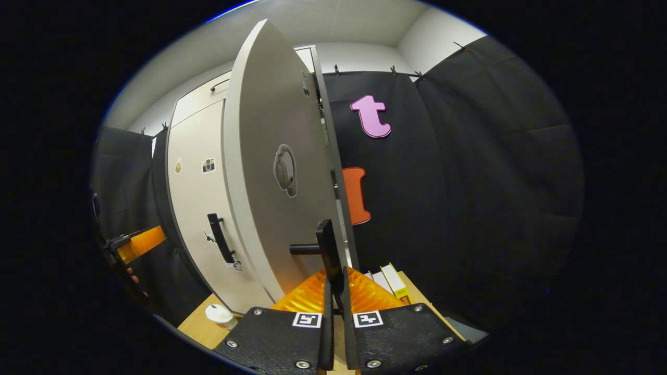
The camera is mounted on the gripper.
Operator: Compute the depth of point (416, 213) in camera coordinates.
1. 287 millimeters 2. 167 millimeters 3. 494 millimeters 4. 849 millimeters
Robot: 4
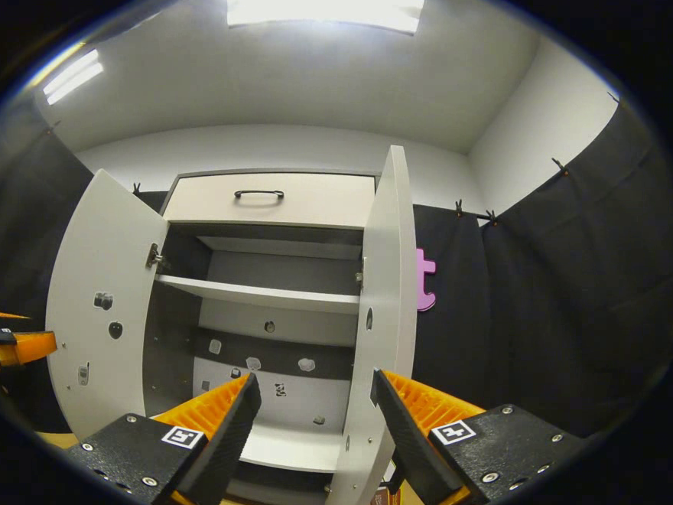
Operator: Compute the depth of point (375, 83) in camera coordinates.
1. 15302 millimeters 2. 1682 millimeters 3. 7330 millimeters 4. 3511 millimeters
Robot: 2
